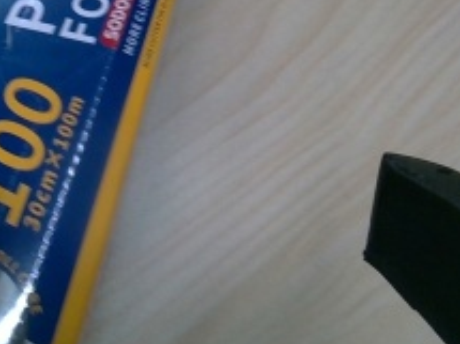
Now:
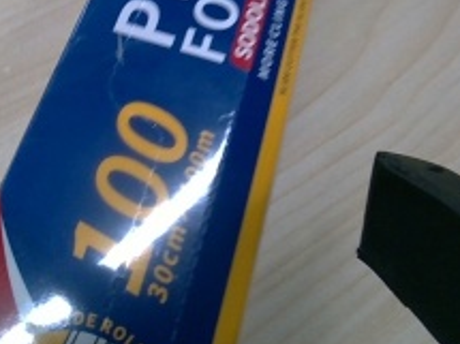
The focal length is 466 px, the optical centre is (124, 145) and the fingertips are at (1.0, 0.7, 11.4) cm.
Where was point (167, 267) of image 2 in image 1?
[40, 203]
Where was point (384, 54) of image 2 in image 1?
[278, 41]
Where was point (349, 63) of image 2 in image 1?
[247, 50]
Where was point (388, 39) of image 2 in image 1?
[281, 29]
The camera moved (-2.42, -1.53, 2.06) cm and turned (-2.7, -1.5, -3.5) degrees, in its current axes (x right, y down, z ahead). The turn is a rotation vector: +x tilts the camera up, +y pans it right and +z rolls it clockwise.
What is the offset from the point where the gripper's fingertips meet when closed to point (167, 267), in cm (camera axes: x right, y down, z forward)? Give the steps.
Same point in image 1: (40, 203)
Lens distortion: small
Without the rotation = (40, 203) rotated by (2.7, 1.5, 3.5) degrees = (50, 176)
Parallax in x = 50 - 167 = -117 px
Pixels from centre = 50 - 124 = -74 px
Depth = (focal length * move right - pixels from centre * move ahead) / parallax = (466 * (-2.42) - (-74) * 2.06) / (-117) = (-1127.72 - (-152.44)) / (-117) = -975.28 / (-117) = 8.3 cm
Right of the camera = (x - centre x) * depth / focal length = (167 - 124) * 8.3 / 466 = 0.8 cm
Down from the camera = (y - centre y) * depth / focal length = (267 - 145) * 8.3 / 466 = 2.2 cm
Offset = (right, down, depth) - fingertips = (0.8, 2.2, 8.3) - (1.0, 0.7, 11.4) = (-0.2, 1.5, -3.1) cm
Would closing now pinch that exact spot? maybe
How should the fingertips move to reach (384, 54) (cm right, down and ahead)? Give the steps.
Same point in image 1: (278, 41)
Lens distortion: small
Without the rotation = (278, 41) rotated by (2.7, 1.5, 3.5) degrees = (300, 27)
Parallax in x = 300 - 384 = -84 px
Pixels from centre = 300 - 124 = 176 px
Depth = (focal length * move right - pixels from centre * move ahead) / parallax = (466 * (-2.42) - 176 * 2.06) / (-84) = (-1127.72 - 362.56) / (-84) = -1490.28 / (-84) = 17.7 cm
Right of the camera = (x - centre x) * depth / focal length = (384 - 124) * 17.7 / 466 = 9.9 cm
Down from the camera = (y - centre y) * depth / focal length = (54 - 145) * 17.7 / 466 = -3.5 cm
Offset = (right, down, depth) - fingertips = (9.9, -3.5, 17.7) - (1.0, 0.7, 11.4) = (8.9, -4.2, 6.3) cm
Would closing now pinch that exact spot? no
